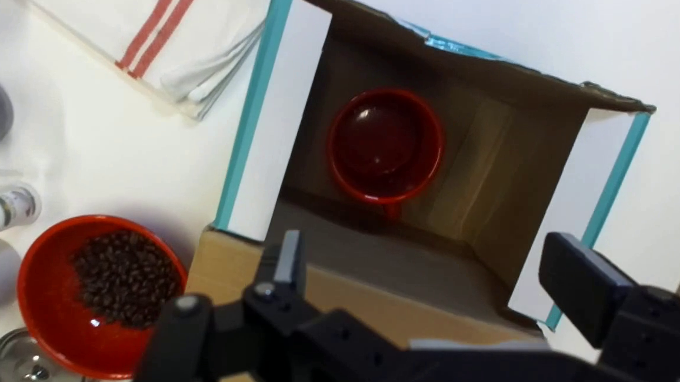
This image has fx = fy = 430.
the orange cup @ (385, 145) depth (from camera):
424 mm
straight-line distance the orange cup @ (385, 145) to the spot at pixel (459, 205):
99 mm
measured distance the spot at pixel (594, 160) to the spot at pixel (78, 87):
449 mm
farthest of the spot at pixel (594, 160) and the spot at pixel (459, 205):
the spot at pixel (459, 205)
